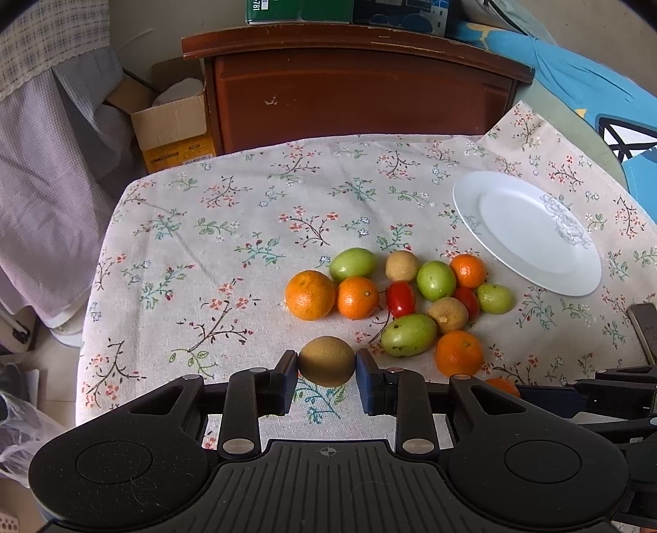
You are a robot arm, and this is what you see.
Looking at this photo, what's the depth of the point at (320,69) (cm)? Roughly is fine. 30
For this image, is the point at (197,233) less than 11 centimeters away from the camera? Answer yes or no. No
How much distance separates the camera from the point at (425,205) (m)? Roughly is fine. 0.31
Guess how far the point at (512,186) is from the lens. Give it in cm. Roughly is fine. 34
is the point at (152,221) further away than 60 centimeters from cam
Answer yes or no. No
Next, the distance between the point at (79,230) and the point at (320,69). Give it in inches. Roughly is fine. 17
